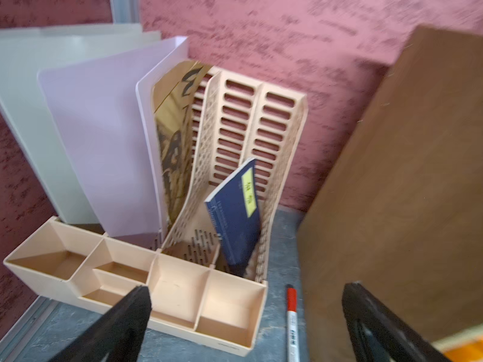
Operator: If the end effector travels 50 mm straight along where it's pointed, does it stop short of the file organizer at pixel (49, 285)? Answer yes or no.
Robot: yes
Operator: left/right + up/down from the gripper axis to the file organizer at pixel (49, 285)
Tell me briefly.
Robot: It's 255 mm to the left and 145 mm down.
